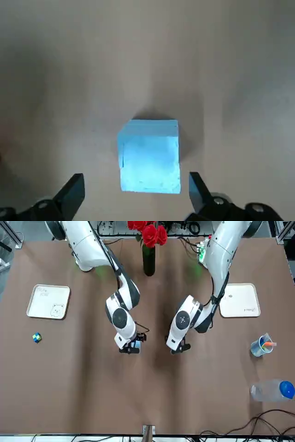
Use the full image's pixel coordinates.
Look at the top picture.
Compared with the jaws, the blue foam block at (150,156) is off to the right.
